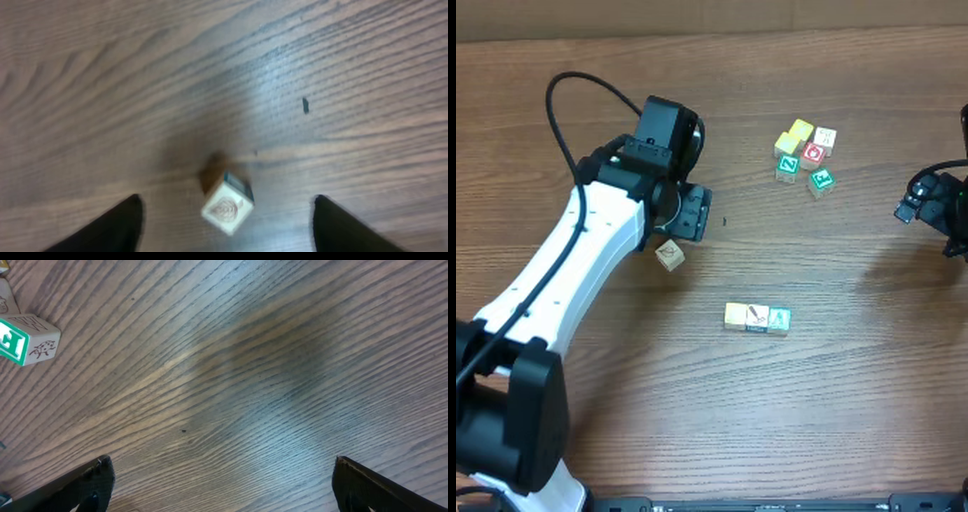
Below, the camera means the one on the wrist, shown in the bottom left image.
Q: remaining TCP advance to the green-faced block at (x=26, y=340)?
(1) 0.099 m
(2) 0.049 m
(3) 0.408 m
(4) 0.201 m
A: 1
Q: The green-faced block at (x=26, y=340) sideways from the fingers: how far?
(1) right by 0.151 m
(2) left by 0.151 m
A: 2
